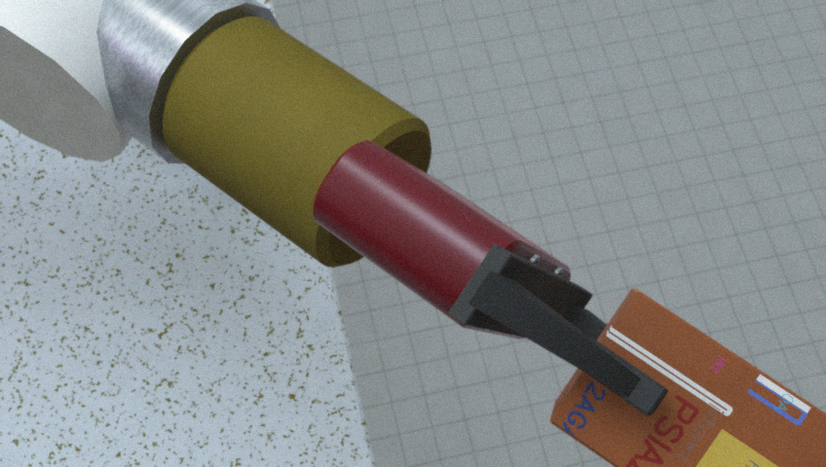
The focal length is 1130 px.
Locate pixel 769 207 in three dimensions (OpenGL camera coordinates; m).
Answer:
(0.515, 0.037, -1.628)

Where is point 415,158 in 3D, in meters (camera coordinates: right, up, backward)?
(0.001, 0.025, -0.379)

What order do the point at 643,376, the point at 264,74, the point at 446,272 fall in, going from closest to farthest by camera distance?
the point at 643,376, the point at 446,272, the point at 264,74

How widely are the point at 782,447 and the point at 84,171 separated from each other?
1.608 feet

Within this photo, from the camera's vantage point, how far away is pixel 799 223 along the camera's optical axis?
161.8 centimetres

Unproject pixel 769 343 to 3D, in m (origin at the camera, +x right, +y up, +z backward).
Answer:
(0.487, -0.151, -1.535)

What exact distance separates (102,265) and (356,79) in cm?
32.3

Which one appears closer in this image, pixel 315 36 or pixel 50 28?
pixel 50 28

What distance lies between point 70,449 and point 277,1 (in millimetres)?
1264

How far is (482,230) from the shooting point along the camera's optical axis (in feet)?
1.04

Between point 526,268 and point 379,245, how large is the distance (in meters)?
0.04

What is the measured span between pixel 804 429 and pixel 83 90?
0.831 ft

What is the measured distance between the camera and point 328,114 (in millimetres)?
358

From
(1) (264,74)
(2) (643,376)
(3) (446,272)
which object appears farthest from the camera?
(1) (264,74)

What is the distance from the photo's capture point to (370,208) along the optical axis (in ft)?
1.07

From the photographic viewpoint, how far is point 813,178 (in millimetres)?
1651

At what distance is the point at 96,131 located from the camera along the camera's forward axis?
41.0cm

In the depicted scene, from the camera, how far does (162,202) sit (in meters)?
0.67

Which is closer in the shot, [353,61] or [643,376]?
[643,376]

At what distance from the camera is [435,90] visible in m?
1.70

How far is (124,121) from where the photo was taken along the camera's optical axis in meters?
0.39

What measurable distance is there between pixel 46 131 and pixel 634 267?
1237mm

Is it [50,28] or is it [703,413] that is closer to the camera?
[703,413]
